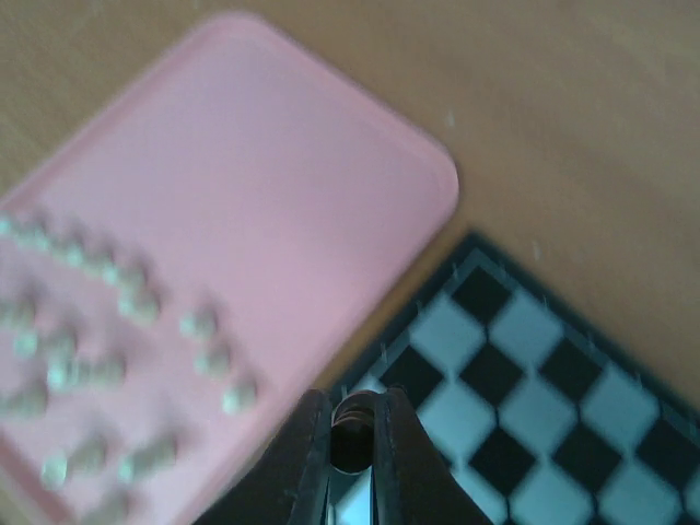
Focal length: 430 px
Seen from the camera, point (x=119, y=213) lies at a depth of 27 cm.
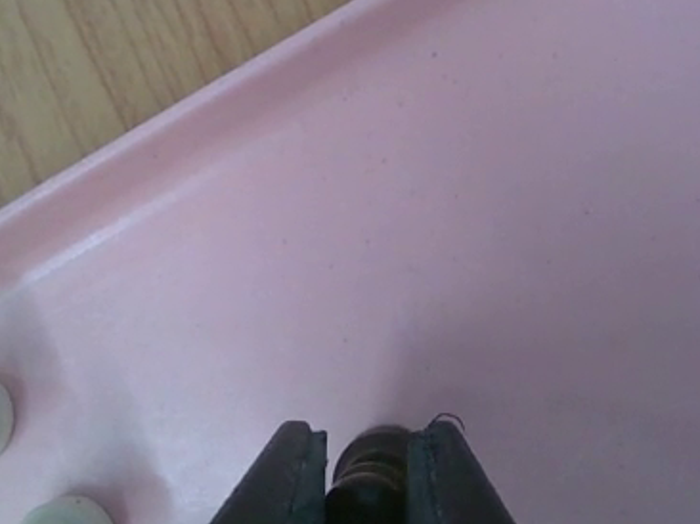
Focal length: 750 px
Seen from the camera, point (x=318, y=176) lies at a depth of 12 cm.
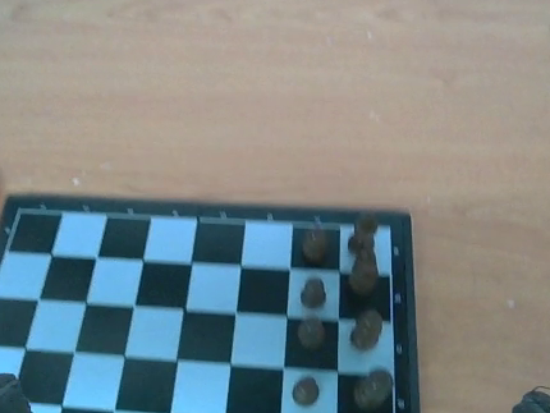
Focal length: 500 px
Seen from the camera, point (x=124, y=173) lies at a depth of 38 cm.
